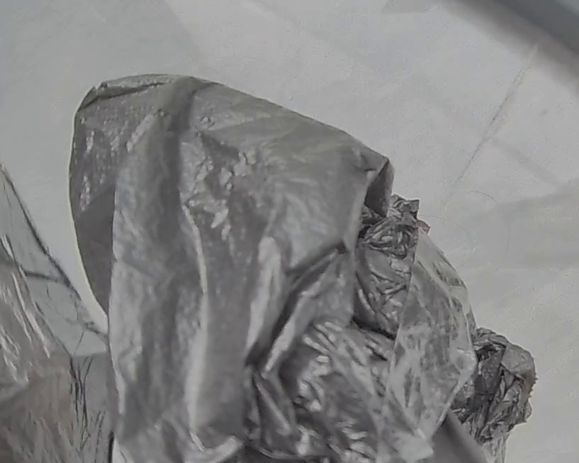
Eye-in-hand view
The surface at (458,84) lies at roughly 0.25 metres from the camera.
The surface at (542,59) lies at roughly 0.24 metres from the camera.
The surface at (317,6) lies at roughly 0.28 metres from the camera.
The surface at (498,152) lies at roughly 0.25 metres from the camera.
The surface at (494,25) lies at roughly 0.25 metres from the camera.
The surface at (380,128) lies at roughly 0.27 metres from the camera.
